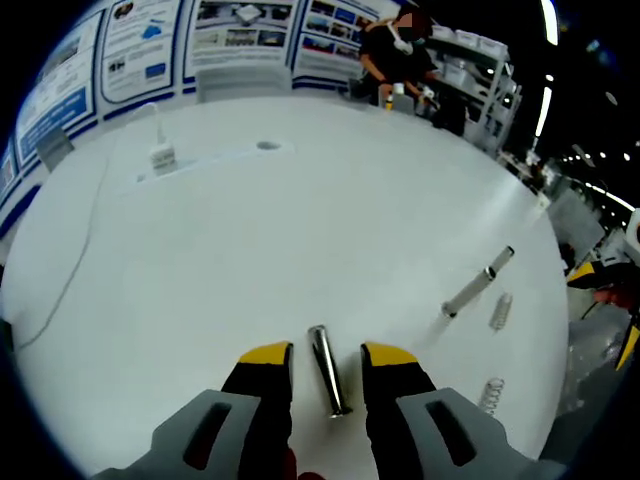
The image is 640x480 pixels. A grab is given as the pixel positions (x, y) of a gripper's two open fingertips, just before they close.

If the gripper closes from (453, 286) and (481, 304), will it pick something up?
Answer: Yes

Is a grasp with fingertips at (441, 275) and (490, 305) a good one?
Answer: Yes

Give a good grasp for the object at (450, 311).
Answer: [[466, 279], [467, 310]]

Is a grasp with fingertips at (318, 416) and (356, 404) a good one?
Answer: Yes

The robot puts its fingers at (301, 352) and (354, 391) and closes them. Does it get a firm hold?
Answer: No

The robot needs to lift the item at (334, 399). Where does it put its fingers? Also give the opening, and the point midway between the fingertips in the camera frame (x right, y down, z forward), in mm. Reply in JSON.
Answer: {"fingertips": [[300, 374], [352, 365]], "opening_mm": 33, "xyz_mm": [2, 76, 113]}

